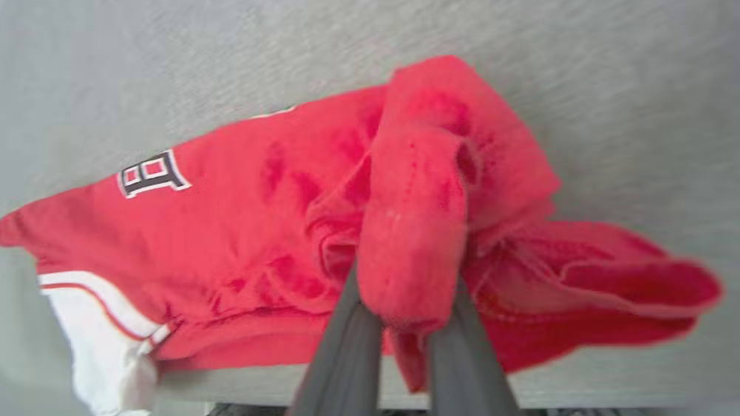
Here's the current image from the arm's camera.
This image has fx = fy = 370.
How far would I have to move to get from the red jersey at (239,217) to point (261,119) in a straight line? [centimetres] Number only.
5.4
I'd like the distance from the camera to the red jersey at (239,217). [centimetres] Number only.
19.9
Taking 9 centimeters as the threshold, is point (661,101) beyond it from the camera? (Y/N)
Y
